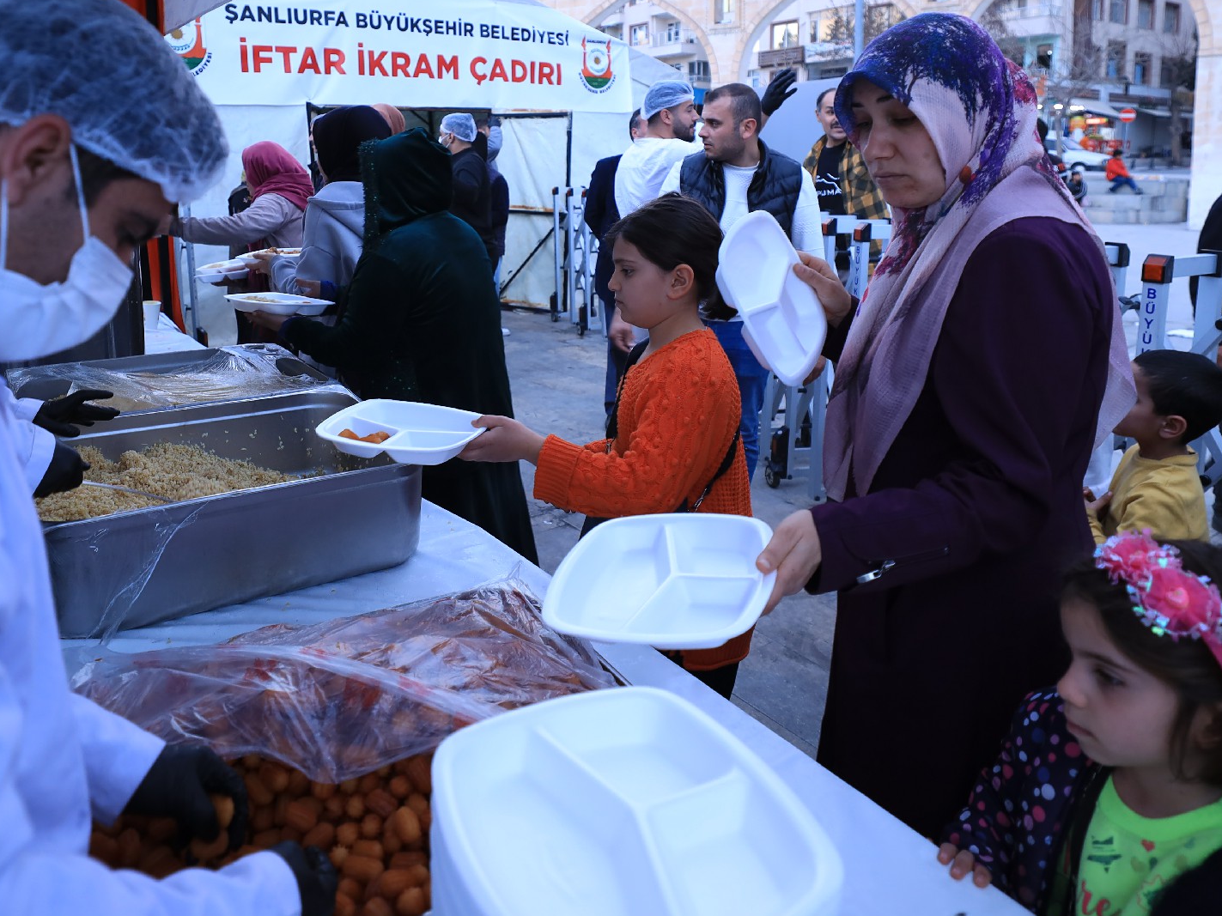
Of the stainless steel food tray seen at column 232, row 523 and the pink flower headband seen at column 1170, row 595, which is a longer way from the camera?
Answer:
stainless steel food tray
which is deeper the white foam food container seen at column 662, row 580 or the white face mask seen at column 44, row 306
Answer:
white foam food container
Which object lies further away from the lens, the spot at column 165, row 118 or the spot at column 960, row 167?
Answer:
spot at column 960, row 167
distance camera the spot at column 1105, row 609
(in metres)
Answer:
0.960
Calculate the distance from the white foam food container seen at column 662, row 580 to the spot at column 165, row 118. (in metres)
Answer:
0.672
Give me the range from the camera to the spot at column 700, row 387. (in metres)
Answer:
1.460
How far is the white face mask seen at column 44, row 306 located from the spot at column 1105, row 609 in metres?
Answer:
0.890
